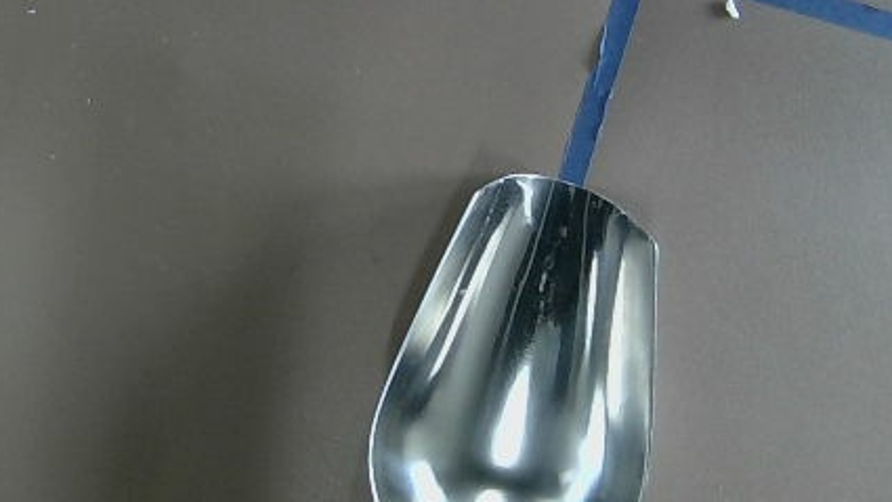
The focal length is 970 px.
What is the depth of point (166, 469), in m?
0.379
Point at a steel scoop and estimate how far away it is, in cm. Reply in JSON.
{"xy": [515, 408], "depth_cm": 35.7}
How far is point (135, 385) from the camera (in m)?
0.377
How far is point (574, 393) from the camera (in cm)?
35.8
